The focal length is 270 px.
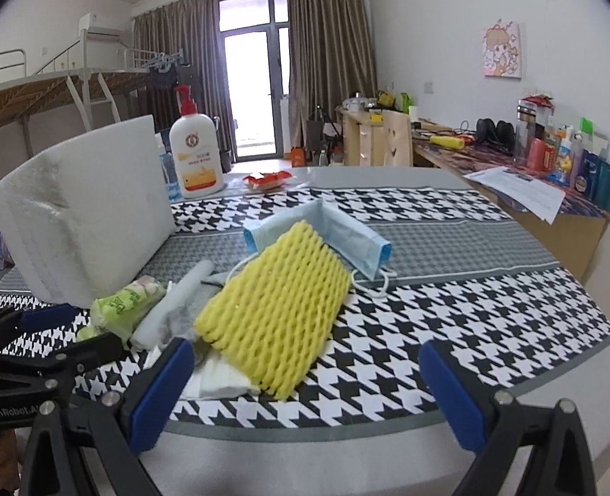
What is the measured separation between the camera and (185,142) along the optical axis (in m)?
0.39

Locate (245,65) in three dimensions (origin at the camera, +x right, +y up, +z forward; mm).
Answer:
(-814, 2538, 3056)

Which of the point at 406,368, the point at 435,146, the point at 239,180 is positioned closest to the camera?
the point at 406,368

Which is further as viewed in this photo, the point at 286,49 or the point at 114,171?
the point at 286,49

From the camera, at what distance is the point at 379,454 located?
0.349 ft

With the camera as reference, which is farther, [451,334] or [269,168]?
[269,168]

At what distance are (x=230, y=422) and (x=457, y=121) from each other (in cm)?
180.9

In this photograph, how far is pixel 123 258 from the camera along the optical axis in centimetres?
22.9

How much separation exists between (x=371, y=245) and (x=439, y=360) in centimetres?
13.6

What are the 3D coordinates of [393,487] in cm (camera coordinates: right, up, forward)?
(4.4, -11.8, 8.8)

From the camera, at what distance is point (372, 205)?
0.37 metres

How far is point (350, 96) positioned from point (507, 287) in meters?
3.61

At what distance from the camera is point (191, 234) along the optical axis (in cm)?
32.6

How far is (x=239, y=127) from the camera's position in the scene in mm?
3539

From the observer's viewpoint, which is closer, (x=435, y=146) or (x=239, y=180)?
(x=239, y=180)

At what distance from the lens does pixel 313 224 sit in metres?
0.25

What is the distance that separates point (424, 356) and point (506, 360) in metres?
0.11

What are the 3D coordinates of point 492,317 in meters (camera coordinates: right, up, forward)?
(0.155, -0.055, 0.178)

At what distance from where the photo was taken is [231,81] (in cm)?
316.1

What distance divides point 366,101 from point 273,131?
1543 millimetres

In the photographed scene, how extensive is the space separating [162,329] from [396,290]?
0.632 ft

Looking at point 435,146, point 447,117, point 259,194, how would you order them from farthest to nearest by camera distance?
point 447,117
point 435,146
point 259,194

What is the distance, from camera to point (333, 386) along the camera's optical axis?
0.483 feet
